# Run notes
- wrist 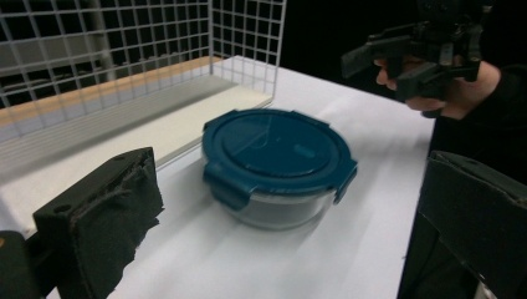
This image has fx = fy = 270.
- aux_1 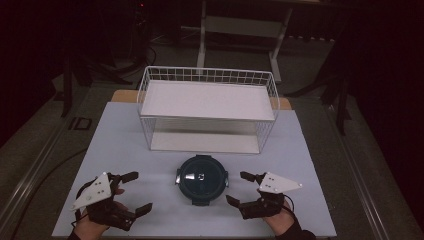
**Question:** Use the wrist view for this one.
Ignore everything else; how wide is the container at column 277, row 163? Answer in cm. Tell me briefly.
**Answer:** The container at column 277, row 163: about 13.9 cm.

